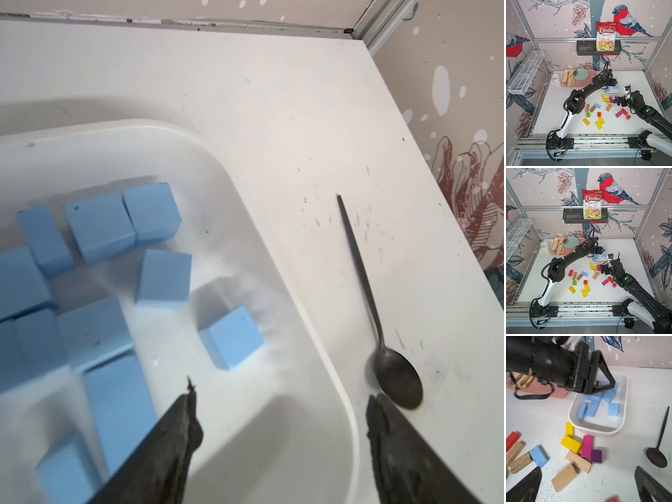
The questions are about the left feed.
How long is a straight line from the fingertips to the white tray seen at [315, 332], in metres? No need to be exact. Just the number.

0.09

